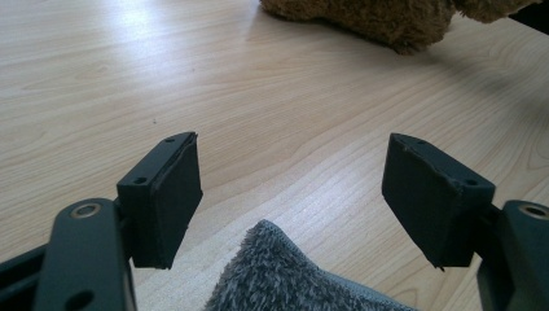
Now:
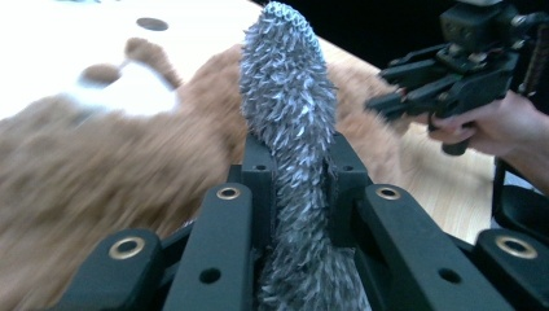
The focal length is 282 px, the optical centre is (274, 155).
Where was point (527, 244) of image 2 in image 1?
on the gripper
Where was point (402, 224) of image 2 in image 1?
on the gripper
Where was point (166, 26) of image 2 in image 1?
out of view
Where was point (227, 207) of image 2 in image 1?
on the gripper
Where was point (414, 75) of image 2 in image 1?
out of view
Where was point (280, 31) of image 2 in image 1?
out of view
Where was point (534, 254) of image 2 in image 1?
on the gripper
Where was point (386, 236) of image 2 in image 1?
on the gripper
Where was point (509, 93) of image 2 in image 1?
out of view
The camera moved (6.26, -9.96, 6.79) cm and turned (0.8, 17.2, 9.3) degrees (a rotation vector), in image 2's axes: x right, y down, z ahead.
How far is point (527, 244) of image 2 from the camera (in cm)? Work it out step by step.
In image 1: it moves with the camera, so can't triangulate
Depth by eye ≈ 5.9 cm
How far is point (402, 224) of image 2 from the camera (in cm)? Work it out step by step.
In image 1: it moves with the camera, so can't triangulate
Depth by eye ≈ 6.3 cm
